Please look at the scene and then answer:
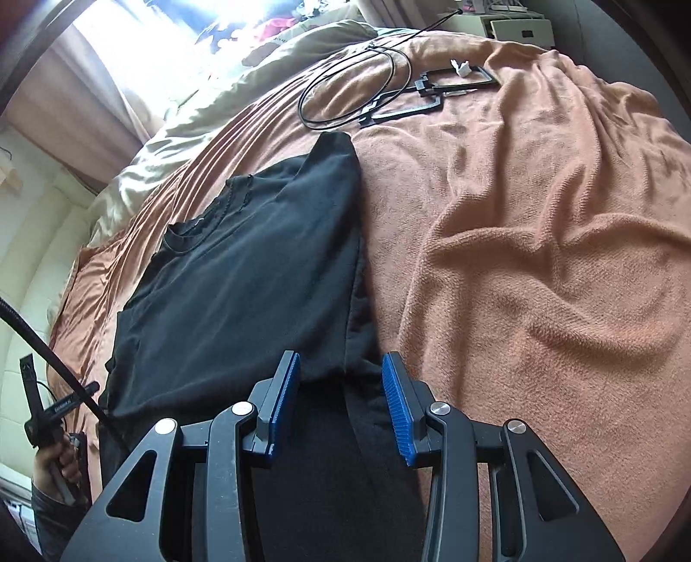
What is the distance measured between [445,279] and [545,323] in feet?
0.228

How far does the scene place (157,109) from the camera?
2.930ft

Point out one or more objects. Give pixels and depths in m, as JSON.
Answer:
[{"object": "blanket", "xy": [539, 259], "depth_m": 0.145}, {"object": "sweatshirt", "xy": [242, 268], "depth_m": 0.250}]

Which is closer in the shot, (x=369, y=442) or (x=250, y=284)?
(x=369, y=442)

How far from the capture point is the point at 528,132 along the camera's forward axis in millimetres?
194

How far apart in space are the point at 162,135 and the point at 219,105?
30.1cm

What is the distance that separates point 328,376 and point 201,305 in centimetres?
16.3

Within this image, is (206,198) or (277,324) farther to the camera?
(206,198)

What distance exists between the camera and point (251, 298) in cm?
22.6

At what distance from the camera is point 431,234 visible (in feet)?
0.595

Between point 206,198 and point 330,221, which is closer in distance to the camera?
point 330,221

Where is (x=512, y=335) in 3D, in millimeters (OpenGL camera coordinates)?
(97, -22, -138)

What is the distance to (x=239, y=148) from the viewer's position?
41.4 cm

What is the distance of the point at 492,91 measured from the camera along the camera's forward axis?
24.7 cm

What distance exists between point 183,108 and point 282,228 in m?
1.355

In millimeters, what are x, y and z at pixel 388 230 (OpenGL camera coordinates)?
(35, 54, -216)

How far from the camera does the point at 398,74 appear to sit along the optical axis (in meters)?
0.315

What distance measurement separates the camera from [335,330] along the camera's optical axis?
18.5 cm
